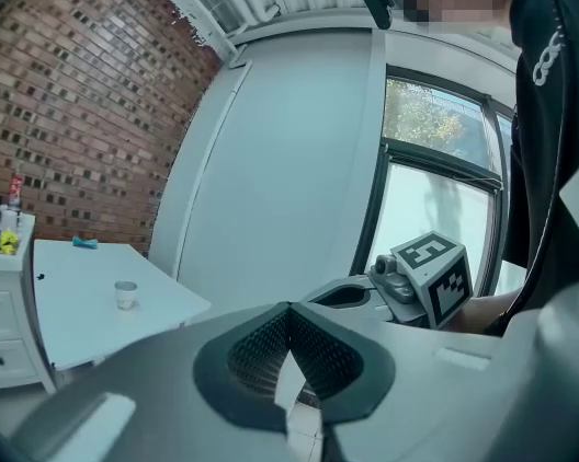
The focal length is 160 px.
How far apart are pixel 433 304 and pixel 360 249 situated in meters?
0.776

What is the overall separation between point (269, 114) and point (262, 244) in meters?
0.763

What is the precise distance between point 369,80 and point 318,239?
91.0cm

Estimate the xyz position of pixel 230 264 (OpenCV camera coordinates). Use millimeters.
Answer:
(-312, 180, 848)

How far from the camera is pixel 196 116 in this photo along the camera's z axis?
107.1 cm

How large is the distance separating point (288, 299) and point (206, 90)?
5.687 ft

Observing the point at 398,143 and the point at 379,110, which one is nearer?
the point at 379,110

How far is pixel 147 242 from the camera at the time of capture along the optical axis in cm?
107.5

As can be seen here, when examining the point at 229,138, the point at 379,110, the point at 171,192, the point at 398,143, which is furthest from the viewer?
the point at 171,192

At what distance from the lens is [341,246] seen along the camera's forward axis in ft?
2.138

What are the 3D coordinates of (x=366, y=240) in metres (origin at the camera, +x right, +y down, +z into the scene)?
(0.419, 0.053, 0.851)

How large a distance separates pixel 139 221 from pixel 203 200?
59.0 cm

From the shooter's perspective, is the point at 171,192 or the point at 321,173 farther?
the point at 171,192

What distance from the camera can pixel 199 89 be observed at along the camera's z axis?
1006 millimetres

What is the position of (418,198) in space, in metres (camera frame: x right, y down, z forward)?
(0.747, -0.182, 0.808)

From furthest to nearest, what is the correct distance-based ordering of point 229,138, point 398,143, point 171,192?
point 171,192
point 229,138
point 398,143

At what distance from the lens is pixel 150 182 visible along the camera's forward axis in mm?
975

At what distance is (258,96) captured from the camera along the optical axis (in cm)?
89.3

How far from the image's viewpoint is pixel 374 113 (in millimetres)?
637

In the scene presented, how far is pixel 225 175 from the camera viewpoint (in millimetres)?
904

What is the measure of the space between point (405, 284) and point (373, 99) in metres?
0.920

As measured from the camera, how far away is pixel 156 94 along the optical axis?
29.10 inches
